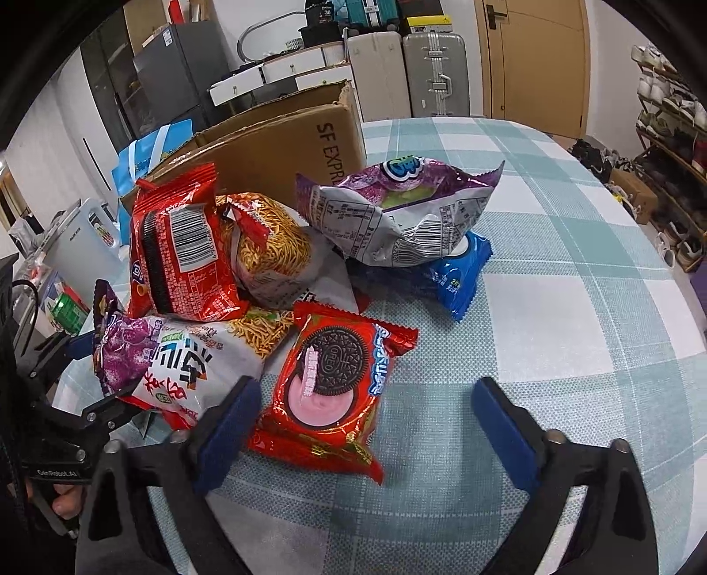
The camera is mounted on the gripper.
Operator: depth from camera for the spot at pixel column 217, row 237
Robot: 0.111 meters
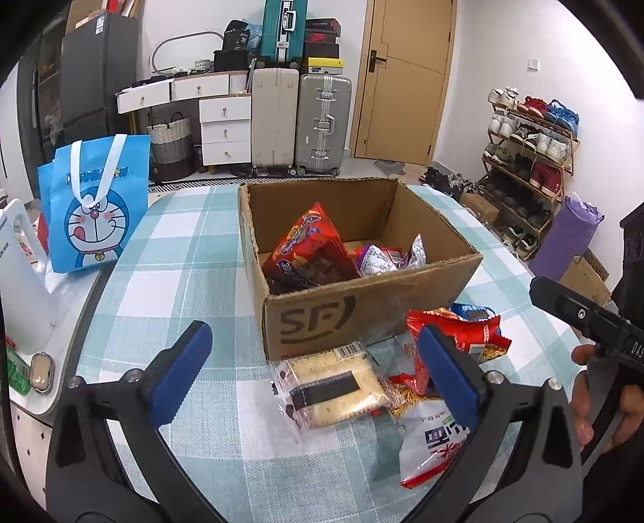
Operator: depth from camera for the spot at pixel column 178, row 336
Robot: 0.218 meters
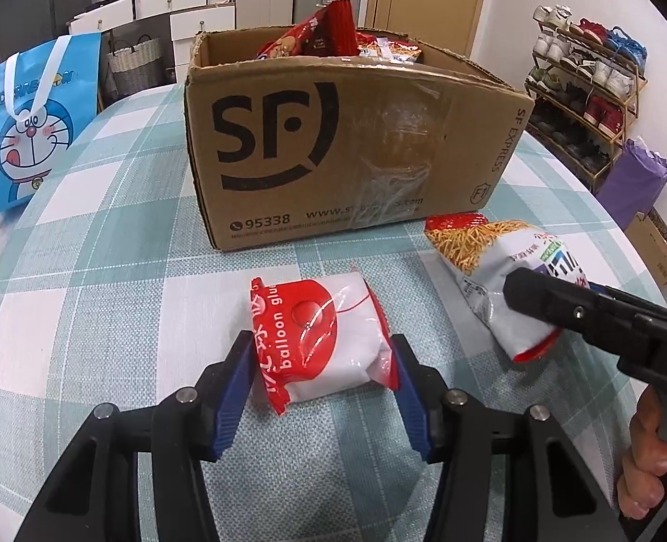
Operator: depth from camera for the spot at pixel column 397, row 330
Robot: 0.144 meters
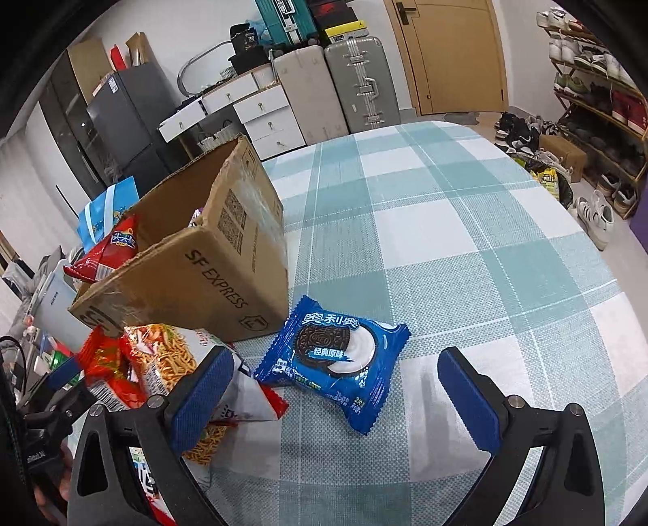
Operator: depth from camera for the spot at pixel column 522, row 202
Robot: 0.189 meters
